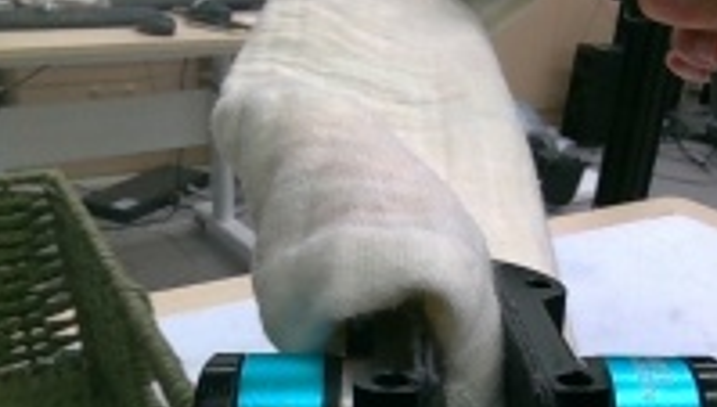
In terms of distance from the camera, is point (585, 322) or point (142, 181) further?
point (142, 181)

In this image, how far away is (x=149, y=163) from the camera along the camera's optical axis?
2.594m

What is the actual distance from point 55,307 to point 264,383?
1.253 ft

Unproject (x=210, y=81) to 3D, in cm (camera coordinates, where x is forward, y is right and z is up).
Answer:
(209.4, -38.3, 31.4)

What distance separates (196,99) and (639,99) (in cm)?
109.8

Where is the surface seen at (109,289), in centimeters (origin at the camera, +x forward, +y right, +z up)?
(31.5, -10.0, -3.5)

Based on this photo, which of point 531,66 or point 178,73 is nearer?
point 178,73

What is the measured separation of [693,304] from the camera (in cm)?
58.7

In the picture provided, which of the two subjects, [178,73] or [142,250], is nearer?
[142,250]

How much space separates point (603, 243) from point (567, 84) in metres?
2.967

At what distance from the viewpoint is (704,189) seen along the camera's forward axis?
9.828 feet

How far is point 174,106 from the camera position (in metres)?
2.062

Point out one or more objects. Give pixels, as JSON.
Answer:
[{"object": "cloth", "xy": [383, 163]}]

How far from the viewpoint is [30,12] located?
64.23 inches

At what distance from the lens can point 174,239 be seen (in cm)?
224.2

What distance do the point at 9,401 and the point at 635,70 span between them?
1510 mm

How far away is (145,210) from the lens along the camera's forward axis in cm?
235.9

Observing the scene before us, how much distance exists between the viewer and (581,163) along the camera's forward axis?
2594 millimetres
